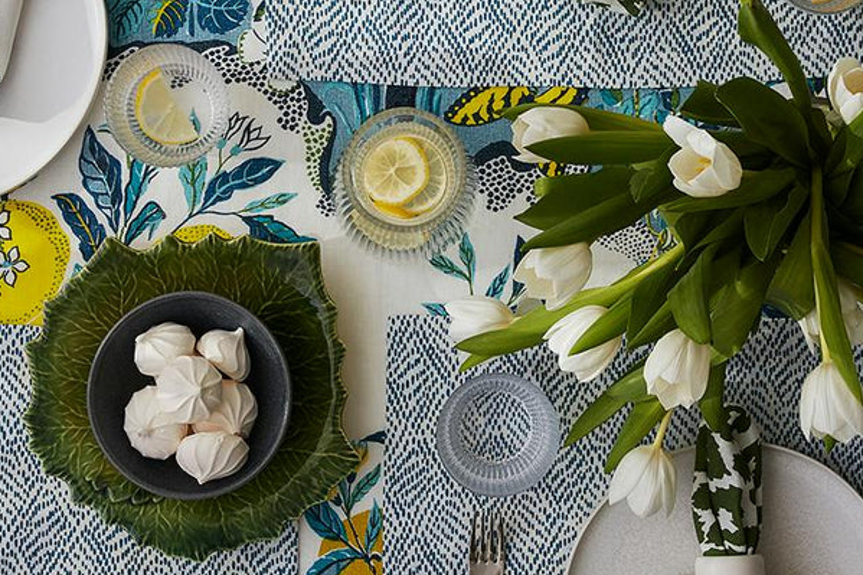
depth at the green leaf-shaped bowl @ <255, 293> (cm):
121
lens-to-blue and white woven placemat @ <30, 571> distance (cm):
124
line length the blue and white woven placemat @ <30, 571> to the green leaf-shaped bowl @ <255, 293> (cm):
26
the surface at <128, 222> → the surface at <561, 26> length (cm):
34
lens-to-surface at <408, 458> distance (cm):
124
